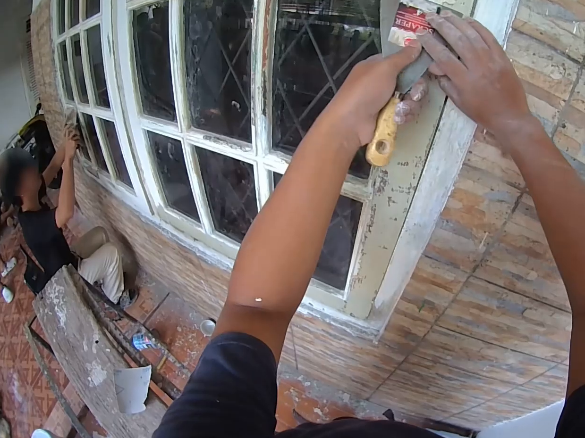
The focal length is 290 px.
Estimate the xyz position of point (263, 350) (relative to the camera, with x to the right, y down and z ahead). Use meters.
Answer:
(-0.033, 0.128, 0.265)

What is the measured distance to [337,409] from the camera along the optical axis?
4.103 feet

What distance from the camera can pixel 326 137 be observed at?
27.4cm

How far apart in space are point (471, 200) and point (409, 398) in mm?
1051

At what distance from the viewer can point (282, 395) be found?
1332 millimetres

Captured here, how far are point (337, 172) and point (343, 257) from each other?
45.7 centimetres

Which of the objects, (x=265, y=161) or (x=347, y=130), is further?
(x=265, y=161)

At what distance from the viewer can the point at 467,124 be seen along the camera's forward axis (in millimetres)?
334

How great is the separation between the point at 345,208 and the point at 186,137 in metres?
0.452

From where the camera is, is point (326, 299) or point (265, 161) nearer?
point (265, 161)

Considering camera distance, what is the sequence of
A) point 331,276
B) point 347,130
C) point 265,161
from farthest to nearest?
point 331,276, point 265,161, point 347,130

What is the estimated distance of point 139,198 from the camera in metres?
1.092

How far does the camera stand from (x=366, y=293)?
69.0 cm

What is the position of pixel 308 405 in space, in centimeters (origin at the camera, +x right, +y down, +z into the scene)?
(3.3, 94.6, 126.5)

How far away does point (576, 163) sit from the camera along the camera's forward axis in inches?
9.53

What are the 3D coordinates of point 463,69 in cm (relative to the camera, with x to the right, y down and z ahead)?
(16.8, -16.3, 23.5)

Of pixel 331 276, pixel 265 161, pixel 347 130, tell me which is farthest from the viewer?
pixel 331 276

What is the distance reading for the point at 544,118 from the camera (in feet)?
0.806

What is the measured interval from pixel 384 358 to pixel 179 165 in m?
0.890

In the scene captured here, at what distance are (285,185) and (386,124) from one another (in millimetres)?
128

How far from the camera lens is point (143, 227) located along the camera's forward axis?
123.7 centimetres

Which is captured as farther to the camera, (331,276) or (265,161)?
(331,276)

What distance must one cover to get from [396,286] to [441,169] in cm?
32.2
